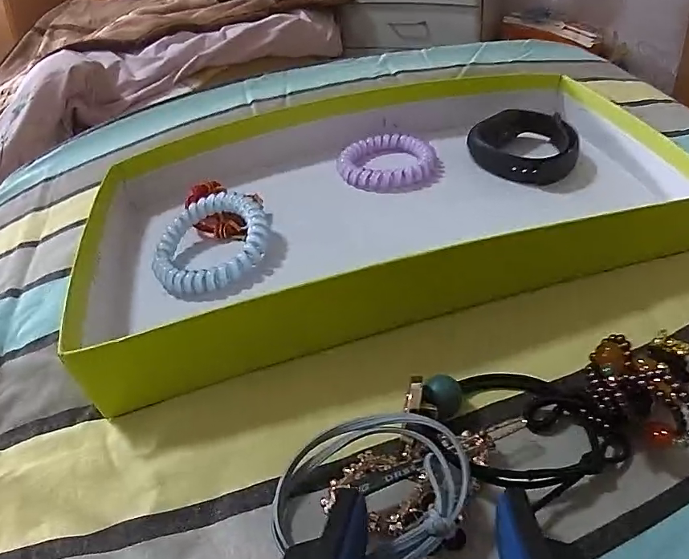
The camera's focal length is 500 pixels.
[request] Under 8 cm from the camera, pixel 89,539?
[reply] no
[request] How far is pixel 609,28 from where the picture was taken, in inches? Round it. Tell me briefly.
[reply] The distance between the lens and pixel 609,28 is 52 in.
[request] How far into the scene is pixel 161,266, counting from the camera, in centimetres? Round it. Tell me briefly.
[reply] In camera coordinates, pixel 161,266 has a depth of 21 cm.
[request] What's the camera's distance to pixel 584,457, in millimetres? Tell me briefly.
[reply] Pixel 584,457 appears at a camera distance of 126 mm.
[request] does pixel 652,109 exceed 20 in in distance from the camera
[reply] no
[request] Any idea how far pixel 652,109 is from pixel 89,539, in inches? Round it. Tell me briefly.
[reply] The actual distance between pixel 652,109 and pixel 89,539 is close to 17 in.
